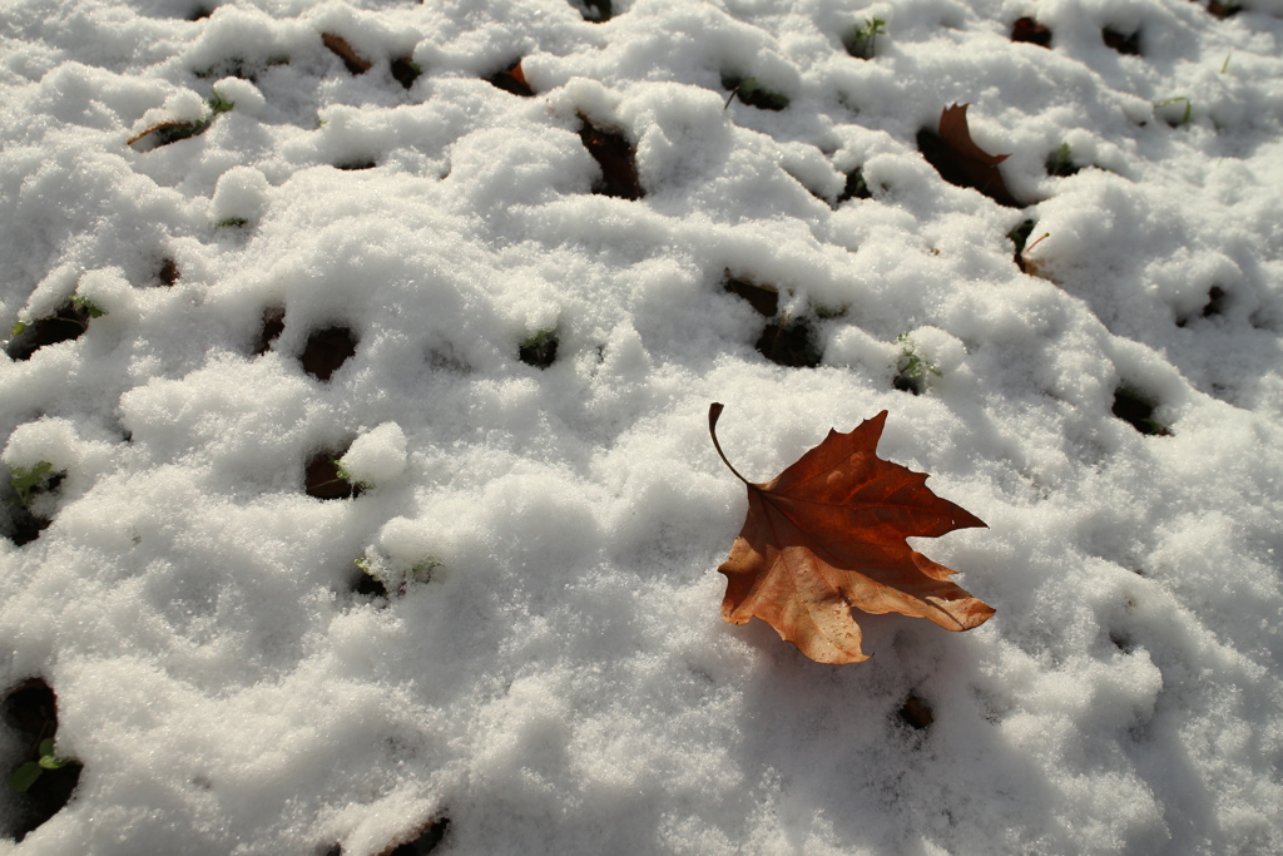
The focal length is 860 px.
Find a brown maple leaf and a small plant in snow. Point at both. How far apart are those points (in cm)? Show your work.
Brown maple leaf: pixel (842, 548), depth ≈ 42.9 cm
Small plant in snow: pixel (396, 570), depth ≈ 42.5 cm
Offset in the image plane ≈ 22.1 cm
Depth offset = 42.9 − 42.5 = 0.4 cm
Total distance = √(offset in the image plane² + depth offset²) = √(22.1² + 0.4²) = 22.1 cm
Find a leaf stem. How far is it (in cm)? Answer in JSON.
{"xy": [717, 445], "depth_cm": 44.2}
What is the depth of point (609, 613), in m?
0.423
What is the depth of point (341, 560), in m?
0.427
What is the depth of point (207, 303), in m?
0.499
